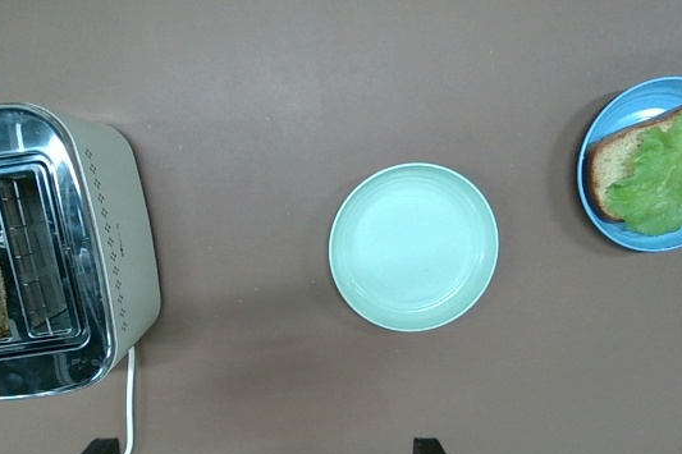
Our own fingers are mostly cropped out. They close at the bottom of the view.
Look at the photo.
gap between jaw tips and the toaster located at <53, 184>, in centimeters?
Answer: 32.8
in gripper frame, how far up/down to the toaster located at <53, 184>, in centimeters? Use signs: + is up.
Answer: 10.3
